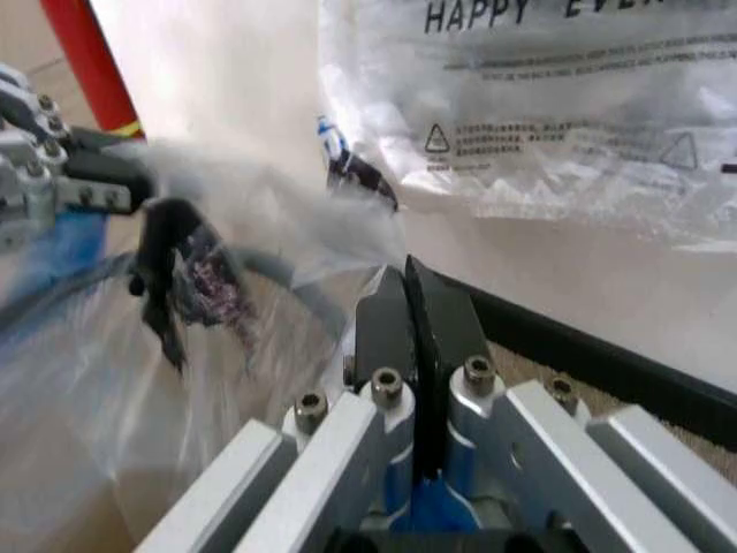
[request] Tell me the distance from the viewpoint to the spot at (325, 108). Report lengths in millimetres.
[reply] 315 mm
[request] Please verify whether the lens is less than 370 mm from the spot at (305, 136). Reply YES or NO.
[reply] NO
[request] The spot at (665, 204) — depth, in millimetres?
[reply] 232 mm
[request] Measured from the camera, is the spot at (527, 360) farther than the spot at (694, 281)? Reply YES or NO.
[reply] YES
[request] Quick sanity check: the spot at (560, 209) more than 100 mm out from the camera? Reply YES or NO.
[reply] YES
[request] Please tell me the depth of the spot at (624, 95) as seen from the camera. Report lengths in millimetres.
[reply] 221 mm
